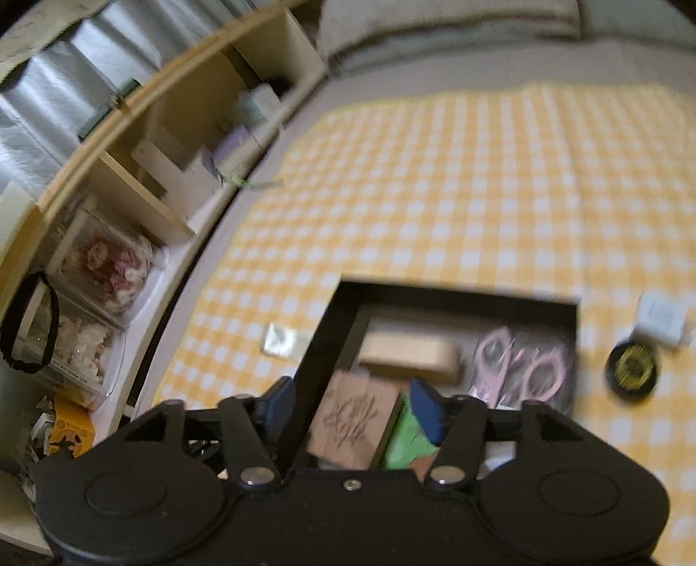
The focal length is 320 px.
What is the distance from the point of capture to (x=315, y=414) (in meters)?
0.256

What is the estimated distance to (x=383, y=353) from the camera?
0.248 m

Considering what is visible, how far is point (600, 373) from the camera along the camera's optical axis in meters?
0.193

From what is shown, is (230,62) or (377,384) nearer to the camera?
(377,384)

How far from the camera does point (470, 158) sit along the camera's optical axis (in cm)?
38.4

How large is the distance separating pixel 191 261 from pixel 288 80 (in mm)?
693

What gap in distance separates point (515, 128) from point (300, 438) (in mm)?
470

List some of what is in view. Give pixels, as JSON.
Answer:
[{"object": "small white box", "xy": [661, 320]}, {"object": "dark round tin", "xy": [631, 370]}]

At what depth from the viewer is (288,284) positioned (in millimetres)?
387

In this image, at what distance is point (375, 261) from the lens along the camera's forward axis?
0.355 m

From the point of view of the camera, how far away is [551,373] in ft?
0.657

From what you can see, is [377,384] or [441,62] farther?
[441,62]

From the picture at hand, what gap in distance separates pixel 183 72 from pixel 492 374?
27.00 inches

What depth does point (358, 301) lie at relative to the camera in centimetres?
29.4

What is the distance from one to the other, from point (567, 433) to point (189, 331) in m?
0.460

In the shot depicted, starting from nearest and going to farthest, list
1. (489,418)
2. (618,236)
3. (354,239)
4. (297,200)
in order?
(489,418)
(618,236)
(354,239)
(297,200)

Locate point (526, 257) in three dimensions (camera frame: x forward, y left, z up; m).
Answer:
(0.278, -0.164, 0.042)

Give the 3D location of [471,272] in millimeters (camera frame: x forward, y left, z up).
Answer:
(299, -113, 28)
